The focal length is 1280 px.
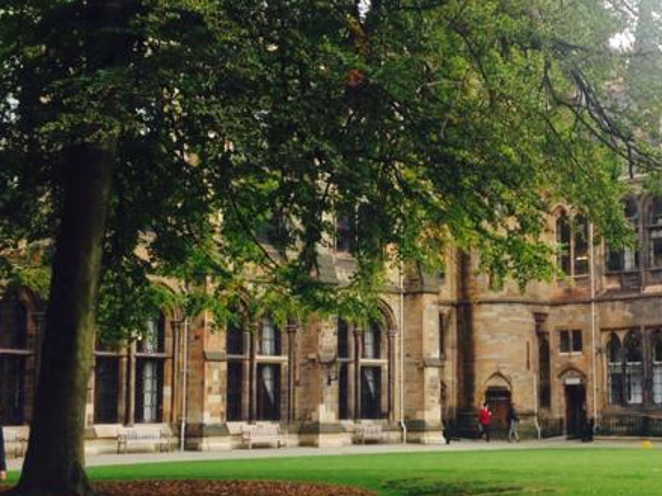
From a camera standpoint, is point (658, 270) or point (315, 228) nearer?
point (315, 228)

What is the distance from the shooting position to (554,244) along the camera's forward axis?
18.3 meters

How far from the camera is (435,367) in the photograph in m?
43.4

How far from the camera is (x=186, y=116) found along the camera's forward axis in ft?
51.0

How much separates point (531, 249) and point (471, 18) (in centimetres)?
484

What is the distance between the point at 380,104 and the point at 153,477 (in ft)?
34.2

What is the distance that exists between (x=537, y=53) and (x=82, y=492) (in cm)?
812

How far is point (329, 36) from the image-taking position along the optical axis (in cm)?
1467

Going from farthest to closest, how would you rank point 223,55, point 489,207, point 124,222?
point 124,222
point 489,207
point 223,55

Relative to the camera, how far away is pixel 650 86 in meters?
14.6

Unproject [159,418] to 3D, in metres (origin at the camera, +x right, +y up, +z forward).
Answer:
(-4.88, -4.86, 37.24)

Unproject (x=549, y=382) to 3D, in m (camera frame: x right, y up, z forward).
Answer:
(9.07, -5.57, 52.83)

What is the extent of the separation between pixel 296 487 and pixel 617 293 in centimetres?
3402

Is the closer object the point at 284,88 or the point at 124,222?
the point at 284,88

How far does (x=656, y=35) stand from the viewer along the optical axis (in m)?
14.2

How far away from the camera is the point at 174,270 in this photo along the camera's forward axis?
19958mm

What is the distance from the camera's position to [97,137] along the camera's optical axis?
13.5 metres

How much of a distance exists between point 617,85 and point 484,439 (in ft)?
112

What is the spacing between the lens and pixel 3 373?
3425cm

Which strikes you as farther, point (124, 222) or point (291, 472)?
point (291, 472)

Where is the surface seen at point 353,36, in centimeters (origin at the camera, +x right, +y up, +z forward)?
(27, 246, 1493)

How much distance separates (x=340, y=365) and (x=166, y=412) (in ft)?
22.8

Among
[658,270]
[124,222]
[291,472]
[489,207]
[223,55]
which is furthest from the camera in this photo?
[658,270]
